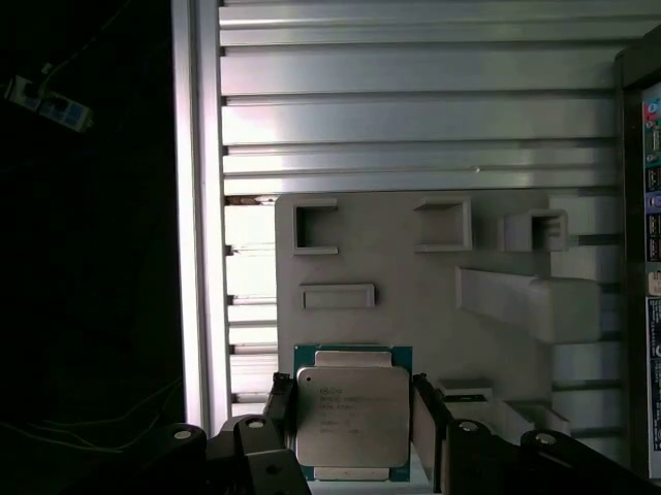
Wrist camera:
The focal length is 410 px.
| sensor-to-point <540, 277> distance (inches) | 7.7 |
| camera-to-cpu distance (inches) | 5.9 |
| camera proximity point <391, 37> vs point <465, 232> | point <465, 232> |
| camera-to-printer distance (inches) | not found |
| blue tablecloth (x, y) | not in this picture |
